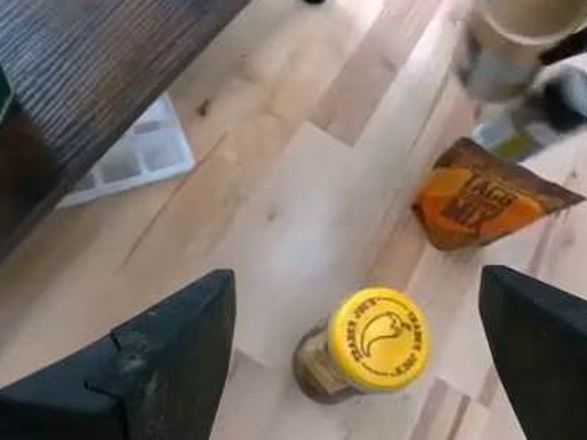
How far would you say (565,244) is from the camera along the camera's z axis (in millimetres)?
425

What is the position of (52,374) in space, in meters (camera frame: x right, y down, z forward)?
(-0.029, 0.019, 0.065)

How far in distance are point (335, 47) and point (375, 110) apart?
7.1 cm

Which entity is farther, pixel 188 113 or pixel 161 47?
pixel 188 113

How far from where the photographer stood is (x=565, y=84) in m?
0.290

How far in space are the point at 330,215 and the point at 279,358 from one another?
112 mm

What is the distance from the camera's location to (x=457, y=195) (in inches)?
13.64

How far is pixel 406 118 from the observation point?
44.4 centimetres

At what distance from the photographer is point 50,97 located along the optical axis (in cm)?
26.5

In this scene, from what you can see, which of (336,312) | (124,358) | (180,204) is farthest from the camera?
(180,204)

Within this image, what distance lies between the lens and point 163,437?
71 mm

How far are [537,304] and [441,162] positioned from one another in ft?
0.859

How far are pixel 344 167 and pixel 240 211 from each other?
3.62 inches

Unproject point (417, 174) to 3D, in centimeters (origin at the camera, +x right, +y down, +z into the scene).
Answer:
(10.2, -3.8, 42.4)

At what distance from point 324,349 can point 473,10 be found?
0.679 ft

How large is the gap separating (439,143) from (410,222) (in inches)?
3.25

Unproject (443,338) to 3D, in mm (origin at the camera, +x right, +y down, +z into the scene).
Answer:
(108, 84, 374)

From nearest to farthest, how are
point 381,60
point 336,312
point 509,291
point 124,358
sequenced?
point 124,358
point 509,291
point 336,312
point 381,60

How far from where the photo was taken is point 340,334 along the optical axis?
0.824 feet

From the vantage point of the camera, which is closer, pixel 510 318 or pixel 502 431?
pixel 510 318

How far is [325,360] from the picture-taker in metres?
0.273

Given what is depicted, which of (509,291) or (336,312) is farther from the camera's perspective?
(336,312)

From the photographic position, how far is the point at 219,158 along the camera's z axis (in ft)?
1.299
